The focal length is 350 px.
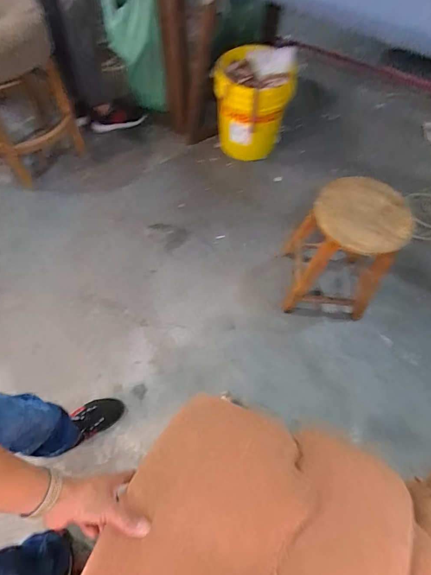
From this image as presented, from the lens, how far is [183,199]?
1576 millimetres

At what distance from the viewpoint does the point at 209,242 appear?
1.504 metres

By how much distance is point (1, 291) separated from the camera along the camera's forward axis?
139.8 centimetres

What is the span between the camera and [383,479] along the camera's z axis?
532 mm

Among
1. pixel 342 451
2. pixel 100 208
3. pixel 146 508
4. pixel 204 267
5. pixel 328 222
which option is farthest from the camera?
pixel 100 208

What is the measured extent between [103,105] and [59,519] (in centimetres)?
191.2

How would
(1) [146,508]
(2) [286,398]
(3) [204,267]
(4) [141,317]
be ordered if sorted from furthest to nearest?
(3) [204,267] → (4) [141,317] → (2) [286,398] → (1) [146,508]

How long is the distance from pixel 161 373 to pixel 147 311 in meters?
0.250

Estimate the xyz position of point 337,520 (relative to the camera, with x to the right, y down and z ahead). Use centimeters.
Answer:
(18.4, 35.1, 52.2)

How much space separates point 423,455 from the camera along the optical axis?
3.613ft

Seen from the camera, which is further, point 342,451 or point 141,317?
point 141,317

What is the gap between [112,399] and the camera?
1.151 metres

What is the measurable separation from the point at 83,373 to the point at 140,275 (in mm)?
447

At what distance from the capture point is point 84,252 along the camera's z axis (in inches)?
60.67

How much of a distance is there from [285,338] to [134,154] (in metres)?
1.100

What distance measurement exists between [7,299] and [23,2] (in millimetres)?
1086

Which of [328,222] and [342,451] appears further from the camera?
[328,222]

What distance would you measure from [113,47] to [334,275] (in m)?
1.337

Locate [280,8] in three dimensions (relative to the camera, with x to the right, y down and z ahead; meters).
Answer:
(0.264, -1.138, 1.401)

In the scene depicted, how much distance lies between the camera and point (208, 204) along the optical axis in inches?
62.84

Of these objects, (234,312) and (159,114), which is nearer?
(234,312)

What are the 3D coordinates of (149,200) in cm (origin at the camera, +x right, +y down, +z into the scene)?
(-29.6, -39.3, 155.5)

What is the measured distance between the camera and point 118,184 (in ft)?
5.339
